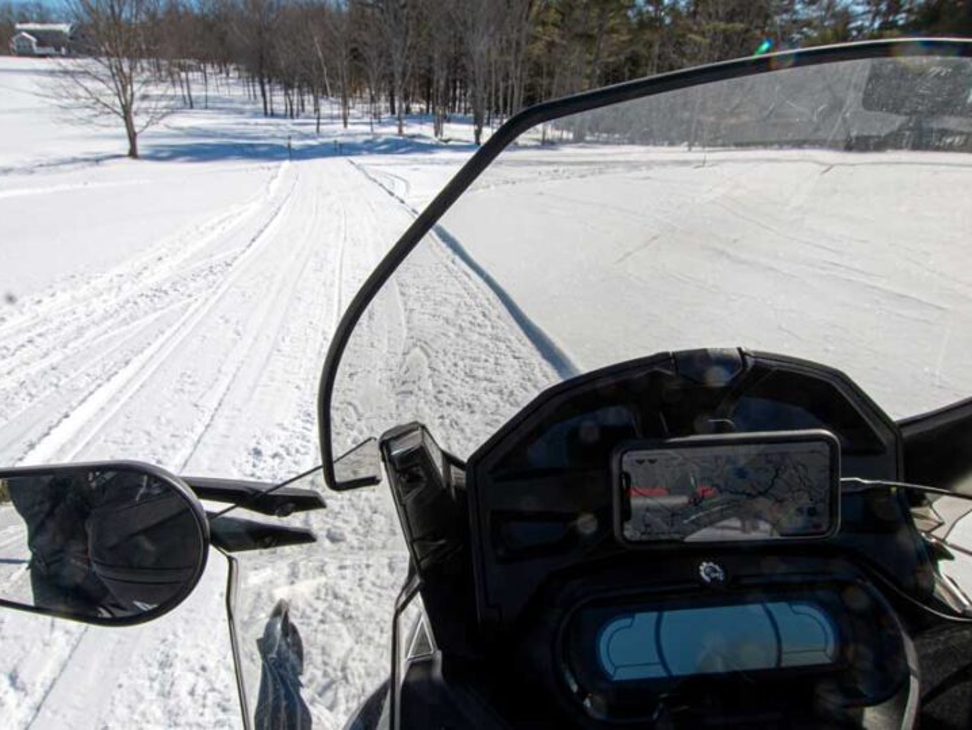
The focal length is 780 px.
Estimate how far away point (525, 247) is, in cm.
60.4
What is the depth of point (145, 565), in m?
0.494
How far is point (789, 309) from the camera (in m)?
0.603
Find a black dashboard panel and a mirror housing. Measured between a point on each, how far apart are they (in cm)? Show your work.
Black dashboard panel: at (654, 404), depth ≈ 46.1 cm
Mirror housing: at (49, 537), depth ≈ 50.1 cm
Gap across the image ≈ 38.6 cm
Depth gap = 50.1 - 46.1 = 4.0 cm
Straight-line distance = √(gap across the image² + depth gap²) = √(38.6² + 4.0²) = 38.8 cm
